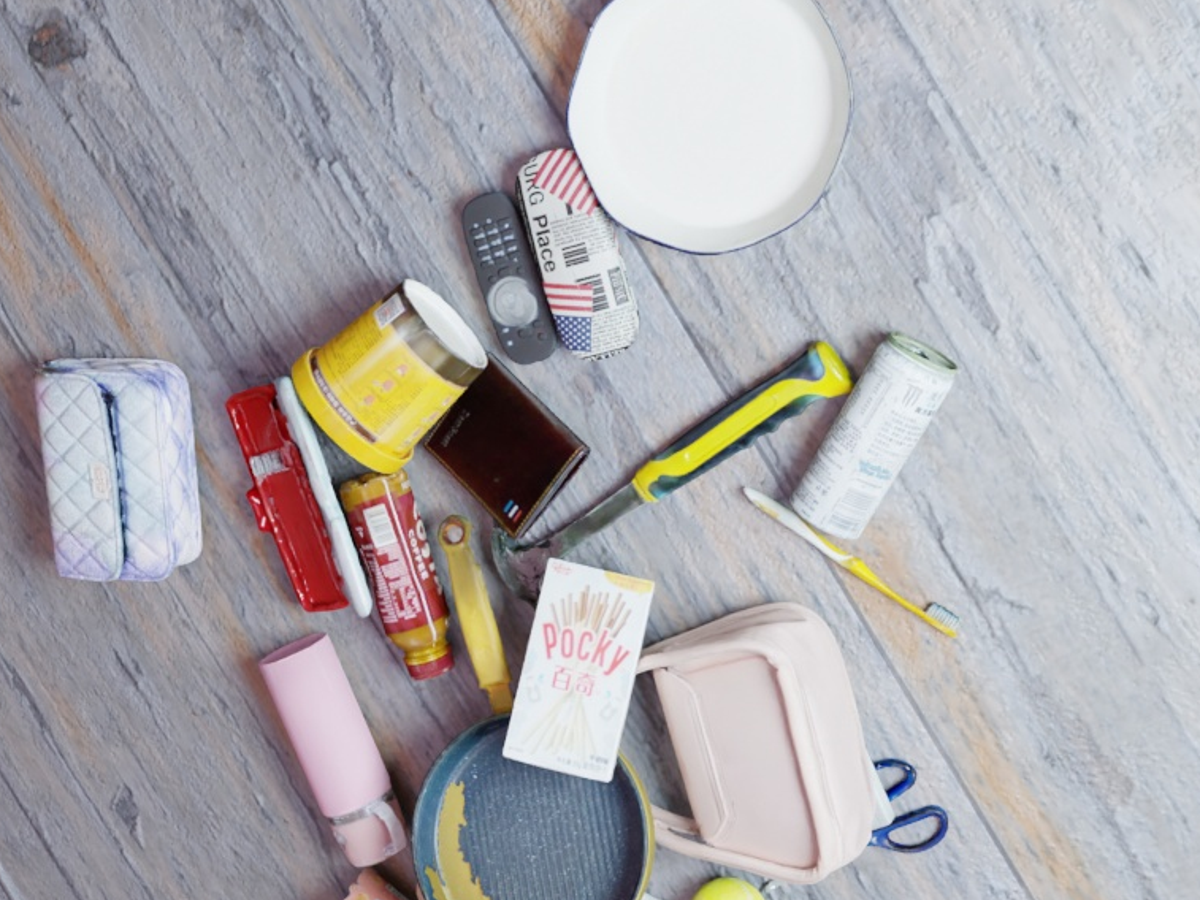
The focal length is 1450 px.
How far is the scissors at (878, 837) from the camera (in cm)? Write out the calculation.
Edges: (896, 758), (768, 896)
Actual size across the line of sight ~ 14.8 cm
Size in the image = sqrt((896 - 768)**2 + (896 - 758)**2) = 188 px
Distance from the camera = focal length * actual size / size in the image = 1450 * 14.8 / 188 = 114.1 cm
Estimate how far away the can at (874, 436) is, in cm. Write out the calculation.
Edges: (926, 345), (818, 531)
Actual size across the line of sight ~ 15.5 cm
Size in the image = sqrt((926 - 818)**2 + (531 - 345)**2) = 215 px
Distance from the camera = focal length * actual size / size in the image = 1450 * 15.5 / 215 = 104.5 cm
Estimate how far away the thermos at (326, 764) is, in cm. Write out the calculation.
Edges: (290, 642), (385, 861)
Actual size across the line of sight ~ 20.6 cm
Size in the image = sqrt((385 - 290)**2 + (861 - 642)**2) = 239 px
Distance from the camera = focal length * actual size / size in the image = 1450 * 20.6 / 239 = 125.0 cm
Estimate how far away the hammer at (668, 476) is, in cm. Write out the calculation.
Edges: (502, 576), (838, 352)
Actual size across the line of sight ~ 31.2 cm
Size in the image = sqrt((838 - 502)**2 + (576 - 352)**2) = 404 px
Distance from the camera = focal length * actual size / size in the image = 1450 * 31.2 / 404 = 112.0 cm
